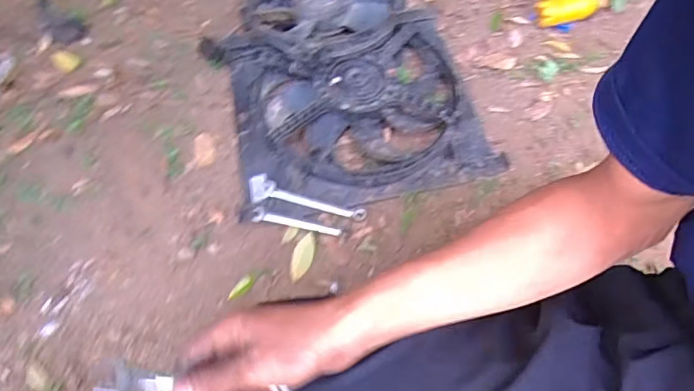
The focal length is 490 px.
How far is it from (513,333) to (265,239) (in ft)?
1.605

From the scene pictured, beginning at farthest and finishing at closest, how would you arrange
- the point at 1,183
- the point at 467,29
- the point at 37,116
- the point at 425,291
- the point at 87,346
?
the point at 467,29 > the point at 37,116 > the point at 1,183 > the point at 87,346 > the point at 425,291

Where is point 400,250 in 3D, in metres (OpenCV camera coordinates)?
(0.088, 0.091, 0.808)

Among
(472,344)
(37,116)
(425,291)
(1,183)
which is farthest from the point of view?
(37,116)

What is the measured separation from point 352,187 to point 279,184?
130mm

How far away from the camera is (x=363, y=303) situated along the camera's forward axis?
35.0 cm

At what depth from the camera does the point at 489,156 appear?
2.934 ft

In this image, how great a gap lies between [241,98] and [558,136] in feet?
2.062

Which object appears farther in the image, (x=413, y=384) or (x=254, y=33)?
(x=254, y=33)

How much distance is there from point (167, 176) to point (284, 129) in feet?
0.725

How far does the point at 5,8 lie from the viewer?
43.57 inches

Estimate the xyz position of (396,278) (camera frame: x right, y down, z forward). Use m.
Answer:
(0.036, 0.061, 0.361)

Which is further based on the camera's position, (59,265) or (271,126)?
(271,126)

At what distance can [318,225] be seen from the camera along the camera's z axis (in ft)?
2.697

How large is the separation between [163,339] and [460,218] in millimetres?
505

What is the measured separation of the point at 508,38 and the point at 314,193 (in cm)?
59.1

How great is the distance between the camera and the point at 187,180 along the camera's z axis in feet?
2.849

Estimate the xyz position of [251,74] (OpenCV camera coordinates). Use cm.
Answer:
(-19.2, -24.5, 97.6)

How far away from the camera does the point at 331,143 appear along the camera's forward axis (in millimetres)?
911

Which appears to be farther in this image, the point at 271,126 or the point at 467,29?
the point at 467,29

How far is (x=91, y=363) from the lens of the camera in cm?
71.9

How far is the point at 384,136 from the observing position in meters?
0.910

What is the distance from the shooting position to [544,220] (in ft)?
1.203
